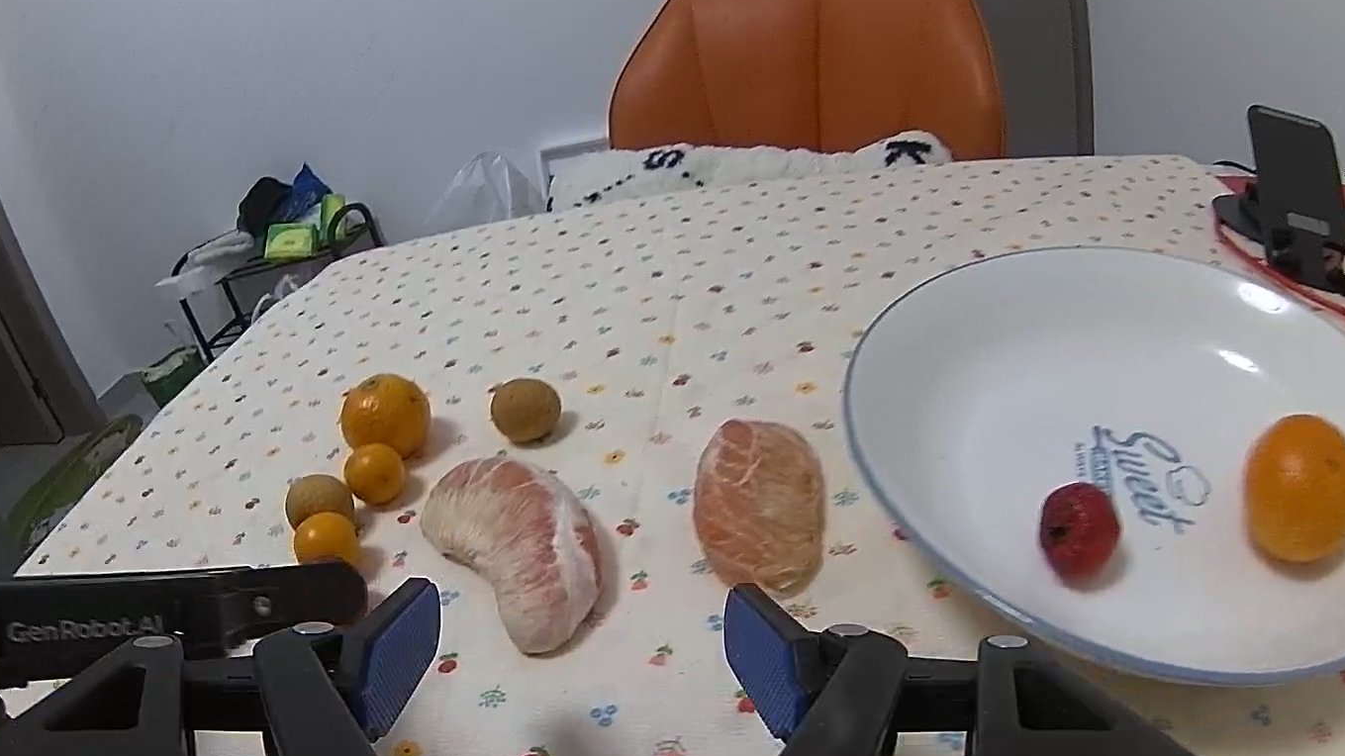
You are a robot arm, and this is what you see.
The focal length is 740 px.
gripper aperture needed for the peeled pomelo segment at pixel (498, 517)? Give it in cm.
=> 3.8cm.
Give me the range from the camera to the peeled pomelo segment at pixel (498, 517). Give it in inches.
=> 9.3in.
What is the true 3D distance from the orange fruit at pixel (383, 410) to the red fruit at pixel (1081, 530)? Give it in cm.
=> 25.2cm.
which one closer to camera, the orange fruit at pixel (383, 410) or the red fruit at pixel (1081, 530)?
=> The red fruit.
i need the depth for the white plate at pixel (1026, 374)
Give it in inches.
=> 9.2in.
